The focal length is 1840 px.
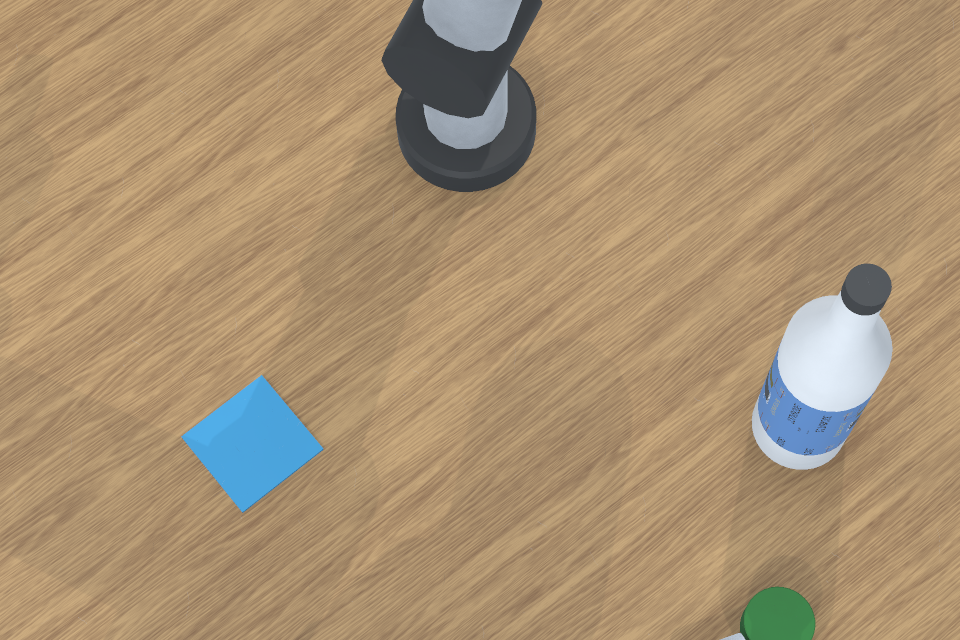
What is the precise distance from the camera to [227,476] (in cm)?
146.1

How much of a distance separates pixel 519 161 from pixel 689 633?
0.41 meters

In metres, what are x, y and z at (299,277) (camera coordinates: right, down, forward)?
(-0.150, -0.035, 1.523)

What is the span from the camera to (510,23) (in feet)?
4.42

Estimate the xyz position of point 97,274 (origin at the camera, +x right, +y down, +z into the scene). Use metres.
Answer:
(-0.318, -0.038, 1.527)

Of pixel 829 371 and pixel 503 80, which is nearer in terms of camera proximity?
pixel 829 371

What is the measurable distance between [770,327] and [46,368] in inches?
23.33

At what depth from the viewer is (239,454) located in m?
1.47

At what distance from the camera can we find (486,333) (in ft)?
4.93

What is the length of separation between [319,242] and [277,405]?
147mm

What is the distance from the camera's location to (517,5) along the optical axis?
4.328ft

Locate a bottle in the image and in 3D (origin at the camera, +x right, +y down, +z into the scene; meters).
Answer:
[825,372], at (0.240, 0.036, 1.273)

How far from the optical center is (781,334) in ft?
4.92

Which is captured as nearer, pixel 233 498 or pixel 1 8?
pixel 233 498

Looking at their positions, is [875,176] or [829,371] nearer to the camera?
[829,371]

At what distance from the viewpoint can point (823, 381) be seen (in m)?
1.28

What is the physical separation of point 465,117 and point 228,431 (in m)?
0.32

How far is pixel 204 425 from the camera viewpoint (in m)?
1.48
